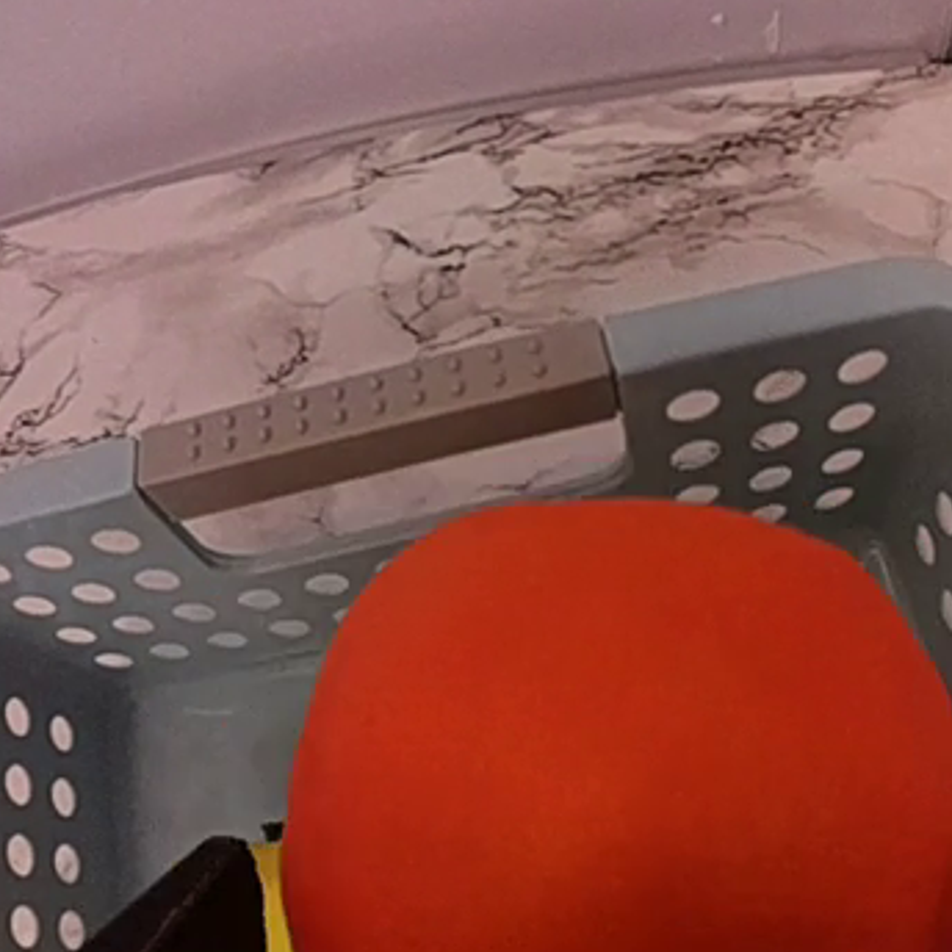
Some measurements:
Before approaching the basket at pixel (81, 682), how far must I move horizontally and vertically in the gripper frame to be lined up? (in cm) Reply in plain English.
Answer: Aligning the claw with the basket at pixel (81, 682) in the gripper's frame takes 11.8 cm left and 4.9 cm down.
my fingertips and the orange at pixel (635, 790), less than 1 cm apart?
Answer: no
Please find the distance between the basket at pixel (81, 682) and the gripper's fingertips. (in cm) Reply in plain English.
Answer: From the end effector fingertips to the basket at pixel (81, 682) it is 15.1 cm.
